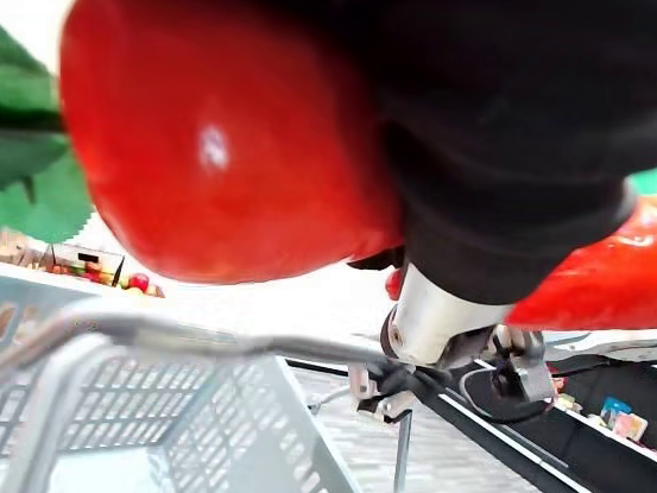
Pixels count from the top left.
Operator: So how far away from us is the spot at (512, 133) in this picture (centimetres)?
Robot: Around 5.2 cm
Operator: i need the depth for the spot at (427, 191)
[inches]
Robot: Around 2.6 in
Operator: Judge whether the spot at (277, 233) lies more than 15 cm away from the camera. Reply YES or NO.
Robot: NO
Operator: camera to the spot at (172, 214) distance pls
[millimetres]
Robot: Around 68 mm
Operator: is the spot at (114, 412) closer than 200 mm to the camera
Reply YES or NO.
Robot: NO
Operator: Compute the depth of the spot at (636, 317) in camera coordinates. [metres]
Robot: Around 0.148 m
